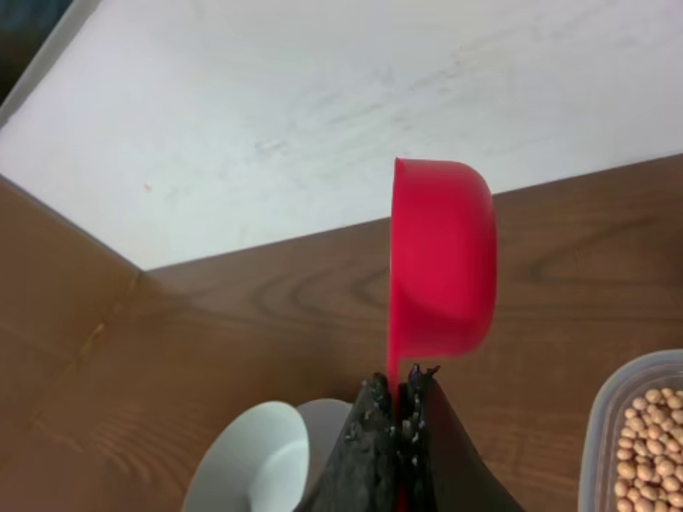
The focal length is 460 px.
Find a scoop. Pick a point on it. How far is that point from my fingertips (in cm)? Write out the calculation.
Where the fingertips would meet: at (385, 423), depth: about 9.5 cm
Scoop: at (443, 215), depth: about 9.2 cm
Forward = object depth - fingertip depth = 9.2 - 9.5 = -0.3 cm
Right of the fingertips: about 1.1 cm
Down from the fingertips: about -4.2 cm
Total distance = sqrt(forward^2 + right^2 + down^2) = sqrt((-0.3)^2 + 1.1^2 + (-4.2)^2) = 4.4 cm
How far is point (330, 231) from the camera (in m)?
0.63
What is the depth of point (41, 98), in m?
0.61
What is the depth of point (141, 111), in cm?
55.8
